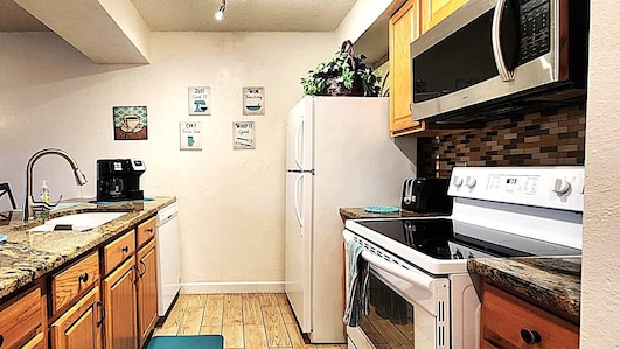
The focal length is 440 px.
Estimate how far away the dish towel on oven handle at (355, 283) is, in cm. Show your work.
Opposite edges: (356, 241), (354, 326)
Real size ≈ 39.3 cm
Size in pixels = √((356 − 354)² + (326 − 241)²) = 85 px
Depth = focal length × real size ÷ size in pixels = 440 × 39.3 ÷ 85 = 203.4 cm
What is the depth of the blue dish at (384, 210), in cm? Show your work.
Opposite edges: (363, 209), (399, 209)
Real size ≈ 20.9 cm
Size in pixels = 399 − 363 = 36 px
Depth = focal length × real size ÷ size in pixels = 440 × 20.9 ÷ 36 = 255.4 cm
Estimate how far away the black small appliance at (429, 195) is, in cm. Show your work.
Opposite edges: (401, 199), (452, 199)
Real size ≈ 28.5 cm
Size in pixels = 452 − 401 = 51 px
Depth = focal length × real size ÷ size in pixels = 440 × 28.5 ÷ 51 = 245.9 cm
